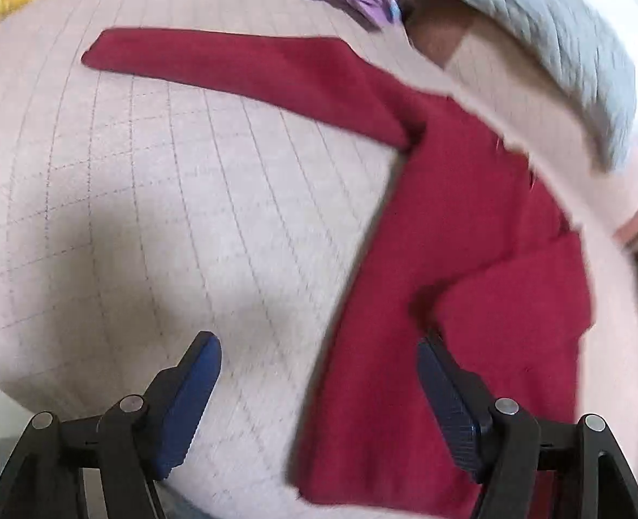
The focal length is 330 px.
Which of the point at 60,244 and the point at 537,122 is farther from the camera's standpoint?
the point at 537,122

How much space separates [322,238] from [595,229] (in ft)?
2.289

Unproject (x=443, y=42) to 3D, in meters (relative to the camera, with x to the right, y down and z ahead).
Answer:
(0.245, -0.425, 0.521)

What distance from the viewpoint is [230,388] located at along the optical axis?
0.172 m

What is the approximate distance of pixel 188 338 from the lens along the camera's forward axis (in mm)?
174

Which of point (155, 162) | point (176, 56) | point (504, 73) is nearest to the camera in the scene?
point (155, 162)

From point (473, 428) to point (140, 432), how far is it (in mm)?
75

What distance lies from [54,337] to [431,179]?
1.063ft

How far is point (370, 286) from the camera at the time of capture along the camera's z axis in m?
0.230

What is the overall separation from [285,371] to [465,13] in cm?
67.9

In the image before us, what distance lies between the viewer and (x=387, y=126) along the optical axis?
0.317m

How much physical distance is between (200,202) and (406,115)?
242mm

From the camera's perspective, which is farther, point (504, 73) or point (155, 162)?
point (504, 73)

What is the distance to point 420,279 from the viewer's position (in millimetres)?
249

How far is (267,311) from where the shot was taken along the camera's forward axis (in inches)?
7.83

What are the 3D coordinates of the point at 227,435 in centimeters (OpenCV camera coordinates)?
(-5.0, 9.7, 16.1)

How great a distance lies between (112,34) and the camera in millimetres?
224

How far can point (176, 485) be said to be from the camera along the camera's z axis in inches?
5.39

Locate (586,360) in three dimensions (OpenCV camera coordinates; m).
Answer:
(0.382, 0.144, 0.345)

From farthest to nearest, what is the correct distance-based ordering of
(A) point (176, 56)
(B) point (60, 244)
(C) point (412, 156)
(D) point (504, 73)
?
(D) point (504, 73) → (C) point (412, 156) → (A) point (176, 56) → (B) point (60, 244)

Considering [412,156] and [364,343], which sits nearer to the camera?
[364,343]

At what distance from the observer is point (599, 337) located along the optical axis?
38.6 centimetres

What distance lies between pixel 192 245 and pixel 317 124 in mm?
164
